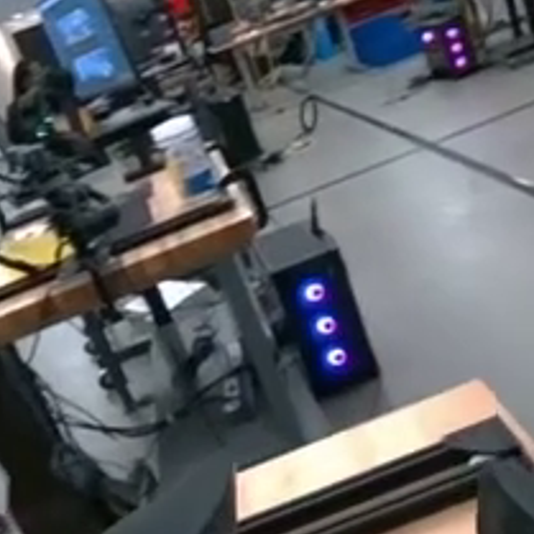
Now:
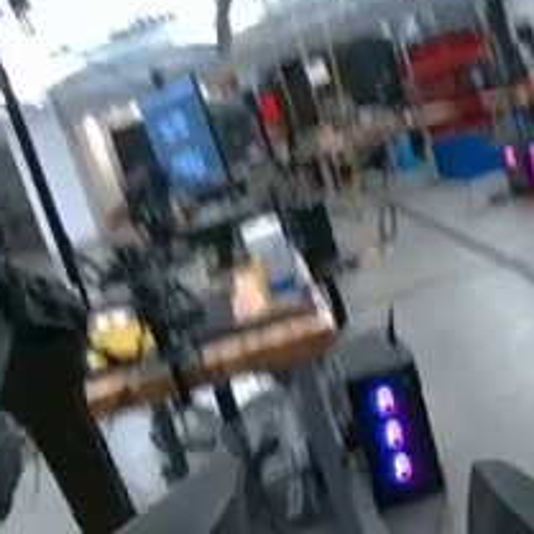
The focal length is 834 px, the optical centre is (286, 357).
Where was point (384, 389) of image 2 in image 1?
[314, 285]
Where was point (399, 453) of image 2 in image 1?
[332, 344]
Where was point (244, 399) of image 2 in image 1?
[173, 303]
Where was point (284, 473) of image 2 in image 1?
[219, 373]
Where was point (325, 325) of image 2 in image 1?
[245, 220]
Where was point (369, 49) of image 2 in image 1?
out of view
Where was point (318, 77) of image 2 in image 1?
out of view
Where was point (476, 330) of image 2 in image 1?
[403, 217]
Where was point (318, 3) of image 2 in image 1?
out of view
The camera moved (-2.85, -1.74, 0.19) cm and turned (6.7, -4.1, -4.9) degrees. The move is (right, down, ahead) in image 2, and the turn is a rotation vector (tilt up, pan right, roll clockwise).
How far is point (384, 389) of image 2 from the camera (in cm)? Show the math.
In image 1: (314, 285)
Lens distortion: small
Without the rotation = (314, 285) rotated by (-6.7, 4.1, 4.9) degrees = (376, 388)
Parallax in x = 376 - 384 = -8 px, too small to triangulate
Estimated depth: about 271.2 cm
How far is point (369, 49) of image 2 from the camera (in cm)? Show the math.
In image 1: out of view, so can't triangulate
Estimated depth: about 602.0 cm
